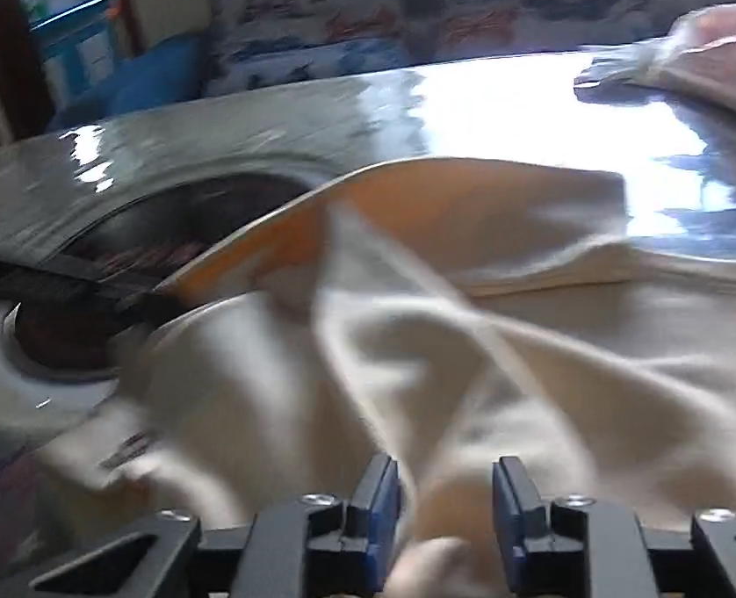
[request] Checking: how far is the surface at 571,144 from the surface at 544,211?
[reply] 7 inches
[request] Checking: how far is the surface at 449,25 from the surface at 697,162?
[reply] 61 inches
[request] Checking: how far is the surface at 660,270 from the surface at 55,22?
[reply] 141 inches
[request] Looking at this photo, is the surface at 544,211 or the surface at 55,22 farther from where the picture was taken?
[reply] the surface at 55,22
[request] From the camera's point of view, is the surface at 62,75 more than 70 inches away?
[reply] yes
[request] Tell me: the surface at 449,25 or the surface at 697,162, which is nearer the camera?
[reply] the surface at 697,162
